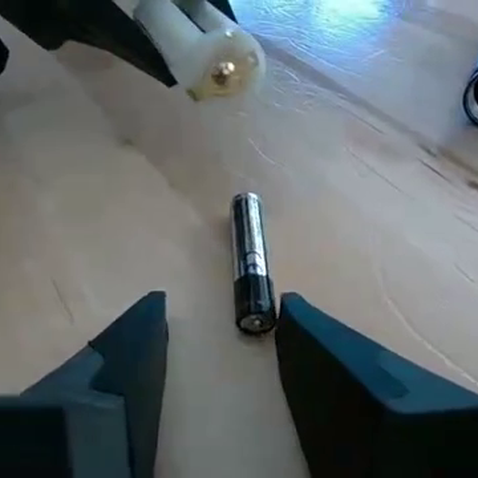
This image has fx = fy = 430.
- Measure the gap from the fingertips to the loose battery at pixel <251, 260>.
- 1.4 centimetres
